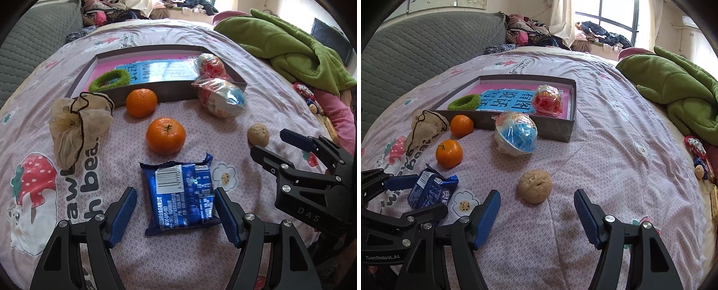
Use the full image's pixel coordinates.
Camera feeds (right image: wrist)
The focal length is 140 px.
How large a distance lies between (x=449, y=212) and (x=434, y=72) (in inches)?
38.57

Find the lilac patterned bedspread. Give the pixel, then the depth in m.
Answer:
(606,156), 0.179 m

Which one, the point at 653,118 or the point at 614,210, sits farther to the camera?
the point at 653,118

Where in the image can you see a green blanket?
[673, 89]

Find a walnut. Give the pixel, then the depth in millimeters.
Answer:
[535, 186], 124 millimeters

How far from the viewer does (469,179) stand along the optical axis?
0.14 metres

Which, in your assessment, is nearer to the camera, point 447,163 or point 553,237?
point 553,237

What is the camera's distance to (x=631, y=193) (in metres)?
0.13

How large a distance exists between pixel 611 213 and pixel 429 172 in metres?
0.21

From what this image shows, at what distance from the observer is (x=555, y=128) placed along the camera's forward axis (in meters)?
0.19

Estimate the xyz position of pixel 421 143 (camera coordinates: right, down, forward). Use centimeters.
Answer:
(-19.0, -2.1, 16.2)

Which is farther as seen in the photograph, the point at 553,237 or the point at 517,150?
the point at 517,150

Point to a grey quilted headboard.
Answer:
(416, 51)

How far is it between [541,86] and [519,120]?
0.354ft

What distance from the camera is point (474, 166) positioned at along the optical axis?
15.8 cm

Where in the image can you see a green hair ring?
(463,102)

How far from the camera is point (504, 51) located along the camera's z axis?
1035 mm

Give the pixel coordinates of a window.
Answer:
(617, 15)

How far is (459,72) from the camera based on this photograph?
0.50 meters

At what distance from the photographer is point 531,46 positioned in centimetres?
130.2

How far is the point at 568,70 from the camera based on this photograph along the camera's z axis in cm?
46.2

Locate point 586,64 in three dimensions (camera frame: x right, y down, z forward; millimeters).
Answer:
(258, -492, 579)

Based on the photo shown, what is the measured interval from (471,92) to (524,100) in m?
0.18
